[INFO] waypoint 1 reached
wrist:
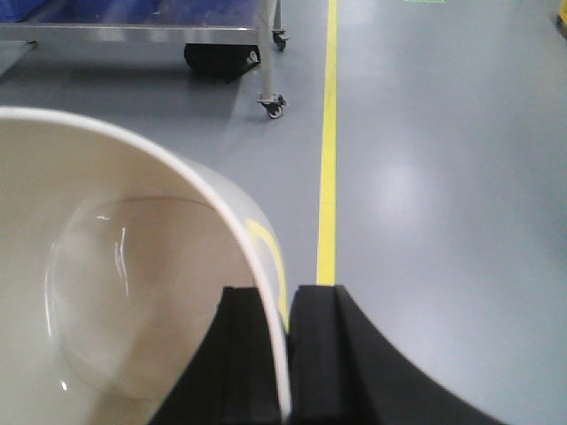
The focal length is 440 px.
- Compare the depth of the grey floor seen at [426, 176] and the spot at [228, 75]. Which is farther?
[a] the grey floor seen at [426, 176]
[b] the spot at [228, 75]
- [b]
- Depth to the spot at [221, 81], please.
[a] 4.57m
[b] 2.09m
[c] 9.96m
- [b]
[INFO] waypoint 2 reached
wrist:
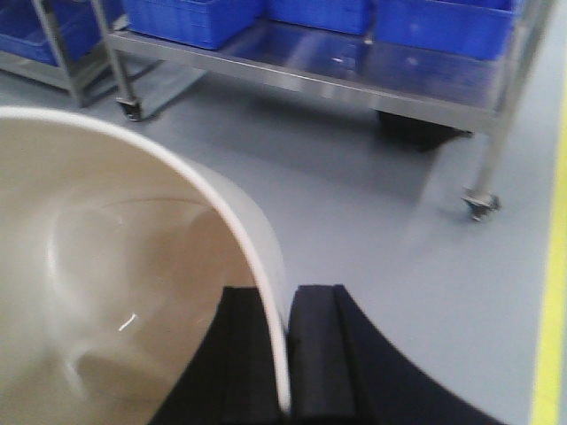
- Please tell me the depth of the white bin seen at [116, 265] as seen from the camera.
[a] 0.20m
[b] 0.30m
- [a]
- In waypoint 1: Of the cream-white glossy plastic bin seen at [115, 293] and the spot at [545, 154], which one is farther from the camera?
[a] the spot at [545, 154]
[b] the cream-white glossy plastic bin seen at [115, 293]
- [a]
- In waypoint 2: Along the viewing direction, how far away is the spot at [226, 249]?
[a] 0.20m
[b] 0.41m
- [a]
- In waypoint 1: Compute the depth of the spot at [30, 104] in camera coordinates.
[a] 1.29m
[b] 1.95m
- [b]
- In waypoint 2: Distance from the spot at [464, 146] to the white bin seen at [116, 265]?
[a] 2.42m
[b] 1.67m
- [b]
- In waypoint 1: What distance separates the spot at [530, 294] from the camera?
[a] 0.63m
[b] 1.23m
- [b]
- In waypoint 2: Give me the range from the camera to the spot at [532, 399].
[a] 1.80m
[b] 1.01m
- [b]
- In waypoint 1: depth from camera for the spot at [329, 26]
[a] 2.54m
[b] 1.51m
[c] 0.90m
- [a]
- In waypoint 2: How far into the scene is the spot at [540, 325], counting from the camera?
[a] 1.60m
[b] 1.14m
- [b]
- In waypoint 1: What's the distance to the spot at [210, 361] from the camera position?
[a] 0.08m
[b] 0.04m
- [a]
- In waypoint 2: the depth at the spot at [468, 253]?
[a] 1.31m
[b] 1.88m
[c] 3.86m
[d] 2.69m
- [a]
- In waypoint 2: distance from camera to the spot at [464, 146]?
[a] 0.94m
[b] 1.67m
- [b]
